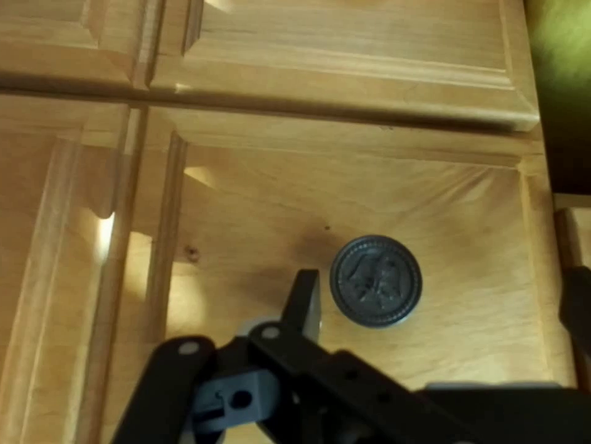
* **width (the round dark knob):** 0.03 m.
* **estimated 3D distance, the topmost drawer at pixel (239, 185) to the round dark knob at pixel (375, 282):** 0.06 m.
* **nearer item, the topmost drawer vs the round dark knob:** The round dark knob.
